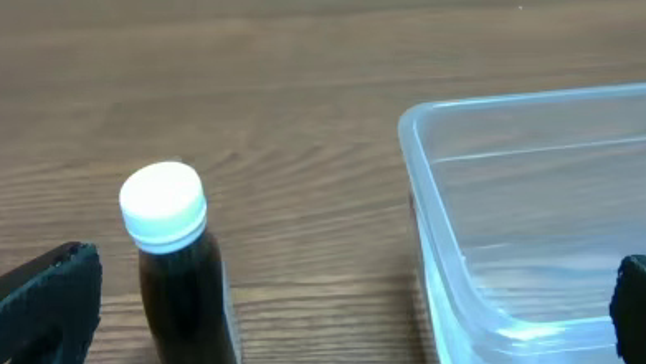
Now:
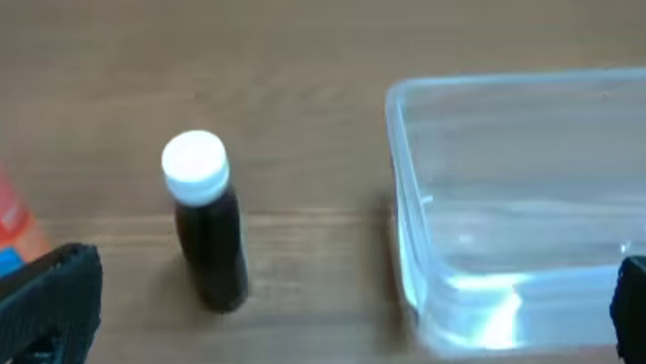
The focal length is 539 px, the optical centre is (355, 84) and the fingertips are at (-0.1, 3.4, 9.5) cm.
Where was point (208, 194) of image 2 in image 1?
[180, 237]
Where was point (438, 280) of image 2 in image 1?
[486, 332]
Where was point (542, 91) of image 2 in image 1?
[587, 110]
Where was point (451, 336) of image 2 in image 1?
out of view
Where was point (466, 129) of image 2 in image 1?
[501, 164]
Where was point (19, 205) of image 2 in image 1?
out of view
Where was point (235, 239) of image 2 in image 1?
[218, 300]
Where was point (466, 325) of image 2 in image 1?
out of view
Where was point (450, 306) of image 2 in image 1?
out of view
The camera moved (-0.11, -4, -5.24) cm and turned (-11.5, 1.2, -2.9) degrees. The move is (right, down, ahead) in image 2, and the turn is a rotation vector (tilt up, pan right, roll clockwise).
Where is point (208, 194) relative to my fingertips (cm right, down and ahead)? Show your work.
In image 1: (180, 237)
Lens distortion: small
Corrected for the turn = (180, 237) rotated by (11.5, -1.2, 2.9) degrees = (169, 117)
Parallax in y = 117 - 194 = -77 px
Pixels from centre = 117 - 84 = 33 px
Depth = (focal length * move down - pixels from centre * move ahead) / parallax = (539 * (-4) - 33 * (-5.24)) / (-77) = (-2156 - (-172.92)) / (-77) = -1983.08 / (-77) = 25.8 cm
Right of the camera = (x - centre x) * depth / focal length = (208 - 355) * 25.8 / 539 = -7.0 cm
Down from the camera = (y - centre y) * depth / focal length = (194 - 84) * 25.8 / 539 = 5.3 cm
Offset = (right, down, depth) - fingertips = (-7.0, 5.3, 25.8) - (-0.1, 3.4, 9.5) = (-6.9, 1.9, 16.3) cm
Between the fingers? no
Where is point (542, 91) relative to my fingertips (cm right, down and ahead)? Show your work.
In image 1: (587, 110)
Lens distortion: small
Corrected for the turn = (587, 110) rotated by (11.5, -1.2, 2.9) degrees = (577, 13)
Parallax in y = 13 - 91 = -78 px
Pixels from centre = 13 - 84 = -71 px
Depth = (focal length * move down - pixels from centre * move ahead) / parallax = (539 * (-4) - (-71) * (-5.24)) / (-78) = (-2156 - 372.04) / (-78) = -2528.04 / (-78) = 32.4 cm
Right of the camera = (x - centre x) * depth / focal length = (542 - 355) * 32.4 / 539 = 11.2 cm
Down from the camera = (y - centre y) * depth / focal length = (91 - 84) * 32.4 / 539 = 0.4 cm
Offset = (right, down, depth) - fingertips = (11.2, 0.4, 32.4) - (-0.1, 3.4, 9.5) = (11.3, -3.0, 22.9) cm
Between the fingers? no
